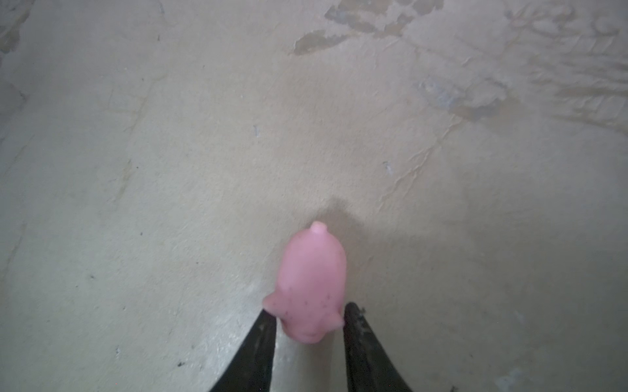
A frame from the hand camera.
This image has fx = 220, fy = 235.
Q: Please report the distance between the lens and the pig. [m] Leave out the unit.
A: 0.087
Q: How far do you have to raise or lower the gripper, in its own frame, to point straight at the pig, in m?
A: up 0.013
